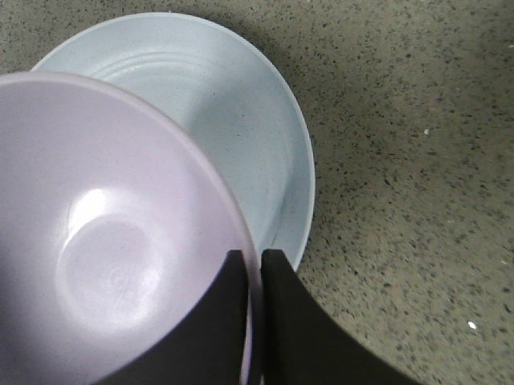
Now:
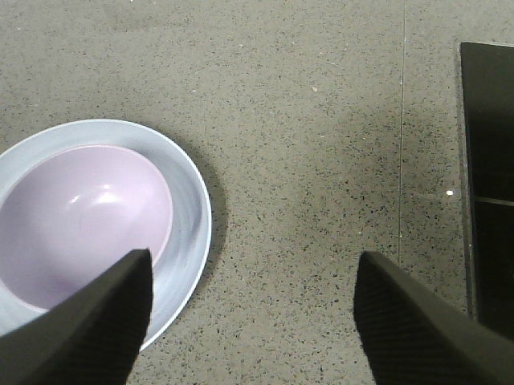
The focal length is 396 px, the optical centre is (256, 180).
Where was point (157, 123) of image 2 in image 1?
[240, 16]
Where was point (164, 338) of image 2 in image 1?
hidden
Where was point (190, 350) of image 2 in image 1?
hidden
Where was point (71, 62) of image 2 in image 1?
out of view
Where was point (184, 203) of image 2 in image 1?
[274, 151]
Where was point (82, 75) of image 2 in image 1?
out of view
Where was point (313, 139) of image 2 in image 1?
[495, 49]
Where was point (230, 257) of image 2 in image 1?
[337, 237]
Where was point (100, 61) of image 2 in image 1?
out of view
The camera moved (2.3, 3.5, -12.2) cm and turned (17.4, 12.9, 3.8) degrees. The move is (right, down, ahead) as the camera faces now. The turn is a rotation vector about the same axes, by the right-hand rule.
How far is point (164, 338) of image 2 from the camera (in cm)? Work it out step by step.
In image 1: hidden, so can't triangulate
Depth by eye ~ 31.2 cm
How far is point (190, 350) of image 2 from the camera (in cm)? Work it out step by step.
In image 1: hidden, so can't triangulate
Depth by eye ~ 30.7 cm
